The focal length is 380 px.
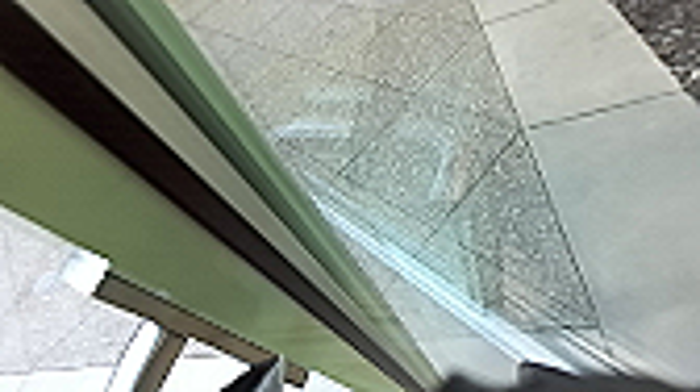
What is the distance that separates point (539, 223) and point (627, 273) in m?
0.246

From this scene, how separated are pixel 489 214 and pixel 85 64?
1.118 meters

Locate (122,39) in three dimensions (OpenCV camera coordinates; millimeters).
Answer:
(-94, -65, 156)

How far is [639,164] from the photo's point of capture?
3.642 feet

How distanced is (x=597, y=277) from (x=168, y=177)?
3.781ft

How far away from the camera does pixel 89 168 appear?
0.483 ft

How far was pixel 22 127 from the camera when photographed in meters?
0.124

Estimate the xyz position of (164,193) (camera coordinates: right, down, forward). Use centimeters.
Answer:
(-8.4, -0.1, 17.2)

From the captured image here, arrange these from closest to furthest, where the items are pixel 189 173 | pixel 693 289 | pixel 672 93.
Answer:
pixel 189 173 → pixel 693 289 → pixel 672 93

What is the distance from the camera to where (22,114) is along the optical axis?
0.399 feet

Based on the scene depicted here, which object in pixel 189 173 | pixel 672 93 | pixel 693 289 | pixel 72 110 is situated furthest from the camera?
pixel 672 93

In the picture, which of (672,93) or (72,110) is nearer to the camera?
(72,110)

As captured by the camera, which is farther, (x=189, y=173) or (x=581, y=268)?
(x=581, y=268)

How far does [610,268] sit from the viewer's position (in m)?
1.020

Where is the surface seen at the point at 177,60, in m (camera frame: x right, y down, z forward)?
(-0.082, -0.065, 0.181)

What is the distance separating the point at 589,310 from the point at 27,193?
117.7cm

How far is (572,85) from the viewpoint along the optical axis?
132.0 centimetres

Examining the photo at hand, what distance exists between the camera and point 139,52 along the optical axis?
16.3cm

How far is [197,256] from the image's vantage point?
7.70 inches

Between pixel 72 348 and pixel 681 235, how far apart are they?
7.428 ft

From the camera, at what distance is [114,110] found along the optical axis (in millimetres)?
142

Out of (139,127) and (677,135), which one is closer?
(139,127)

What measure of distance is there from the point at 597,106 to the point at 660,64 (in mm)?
244
